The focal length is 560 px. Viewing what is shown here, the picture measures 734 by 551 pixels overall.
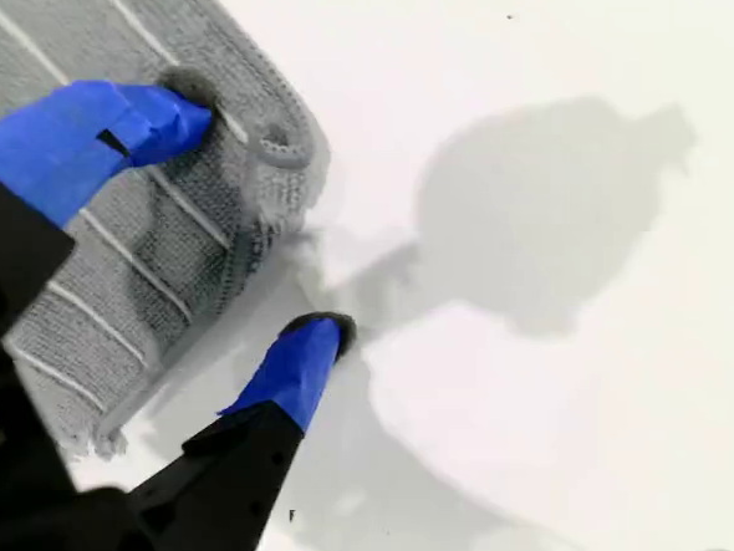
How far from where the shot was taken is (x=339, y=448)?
0.168m

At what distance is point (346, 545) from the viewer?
0.181 meters

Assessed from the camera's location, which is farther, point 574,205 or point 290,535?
point 290,535

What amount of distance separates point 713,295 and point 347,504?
11.7 centimetres

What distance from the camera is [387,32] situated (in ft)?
0.401

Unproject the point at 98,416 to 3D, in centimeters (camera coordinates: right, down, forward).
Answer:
(-8.3, 4.3, 17.6)

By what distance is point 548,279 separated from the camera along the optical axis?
0.442 ft

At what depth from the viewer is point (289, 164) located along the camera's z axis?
0.451ft

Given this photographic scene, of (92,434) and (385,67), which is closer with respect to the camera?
(385,67)

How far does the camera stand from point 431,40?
121 millimetres

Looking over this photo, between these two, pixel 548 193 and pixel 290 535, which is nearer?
pixel 548 193

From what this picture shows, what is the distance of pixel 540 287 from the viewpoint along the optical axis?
136mm

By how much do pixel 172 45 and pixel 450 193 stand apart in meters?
0.074

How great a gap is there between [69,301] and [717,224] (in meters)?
0.165

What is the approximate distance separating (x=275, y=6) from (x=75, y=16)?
0.165 ft

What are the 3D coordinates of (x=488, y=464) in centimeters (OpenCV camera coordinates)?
(3.4, 5.2, 15.6)

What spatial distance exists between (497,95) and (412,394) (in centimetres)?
8.1

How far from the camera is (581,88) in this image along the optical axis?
0.119 metres

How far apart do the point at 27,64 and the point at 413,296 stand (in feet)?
0.371

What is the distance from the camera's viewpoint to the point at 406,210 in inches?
5.40

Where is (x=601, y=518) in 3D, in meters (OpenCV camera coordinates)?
(0.063, 0.065, 0.151)
